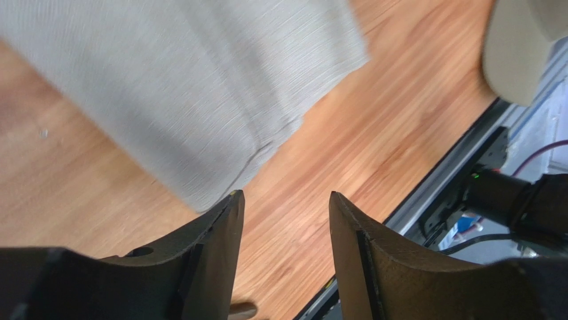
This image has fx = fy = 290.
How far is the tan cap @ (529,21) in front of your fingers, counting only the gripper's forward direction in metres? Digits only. 0.230
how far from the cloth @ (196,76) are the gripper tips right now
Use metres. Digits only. 0.083
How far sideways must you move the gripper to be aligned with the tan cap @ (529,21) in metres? right: 0.255
